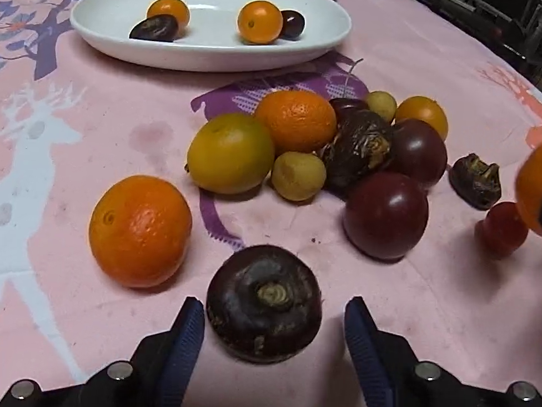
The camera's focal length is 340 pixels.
Input: Would pulling the dark purple fruit at <162, 27> toward the small red tomato at <502, 233> mean dragging it to the right in the image? Format: JSON
Output: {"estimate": "yes"}
Input: Should I advise someone starting from the small red tomato at <502, 233> to search to the left in the image for the dark round fruit at <265, 298>? Format: JSON
Output: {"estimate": "yes"}
Input: If a line-scan sensor read this frame column by column starting from the left edge, which would it capture first, the dark round fruit at <265, 298> or the dark purple fruit at <162, 27>? Format: JSON
Output: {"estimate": "the dark purple fruit"}
Input: If you read the image row by row starting at the top edge, which of the small red tomato at <502, 233> or the dark round fruit at <265, 298> comes up first? Format: JSON
Output: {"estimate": "the small red tomato"}
